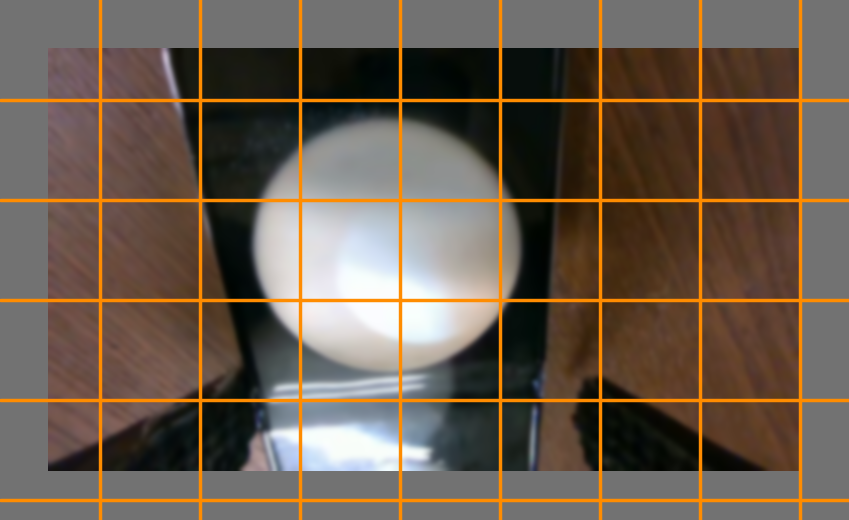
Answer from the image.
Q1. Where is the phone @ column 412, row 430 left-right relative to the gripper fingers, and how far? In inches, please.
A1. left by 0.1 inches

